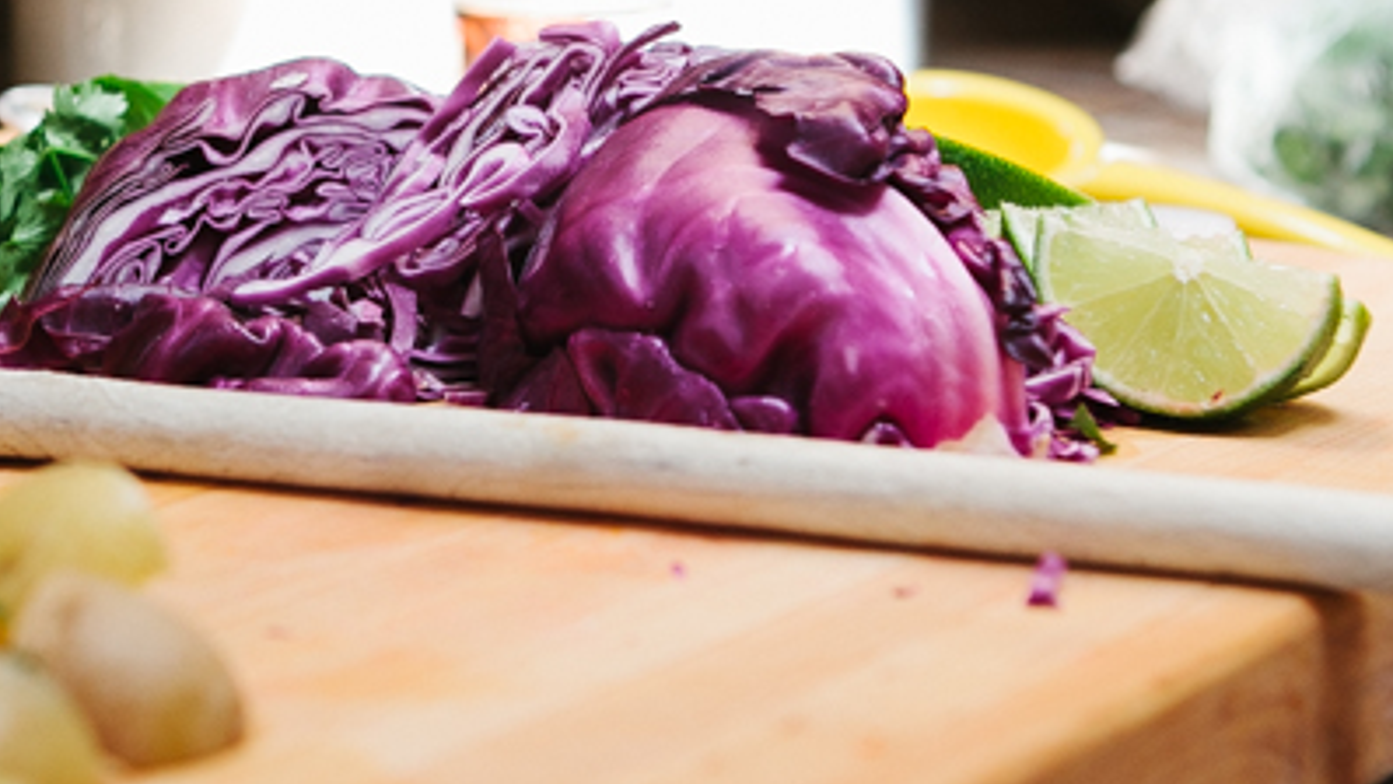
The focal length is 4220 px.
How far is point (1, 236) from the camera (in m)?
0.945
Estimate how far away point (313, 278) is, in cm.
85.6
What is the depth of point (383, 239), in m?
0.861
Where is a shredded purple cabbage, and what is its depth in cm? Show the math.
Location: (561, 246)
Endpoints: (68, 225), (1055, 309)
Apparent size = sqrt((1055 - 68)^2 + (309 - 225)^2) = 991 px
Physical size: about 19.9 cm
Depth = focal length * physical size / apparent size = 4220 * 19.9 / 991 = 84.7 cm
